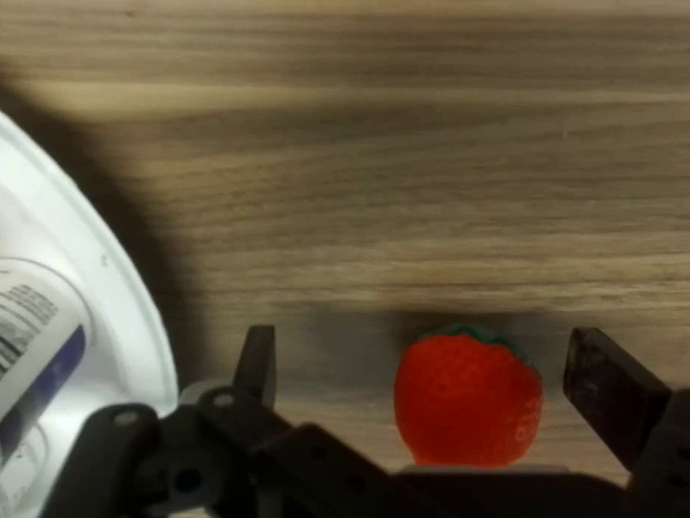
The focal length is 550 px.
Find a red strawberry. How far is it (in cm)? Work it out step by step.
Location: (468, 389)
Opposite edges: (394, 393), (542, 399)
Apparent size = √((542 − 394)² + (399 − 393)²) = 148 px
Physical size ≈ 4.4 cm
Depth = focal length × physical size ÷ apparent size = 550 × 4.4 ÷ 148 = 16.4 cm
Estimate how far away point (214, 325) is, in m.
0.187
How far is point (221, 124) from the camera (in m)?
0.153
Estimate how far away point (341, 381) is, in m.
0.196
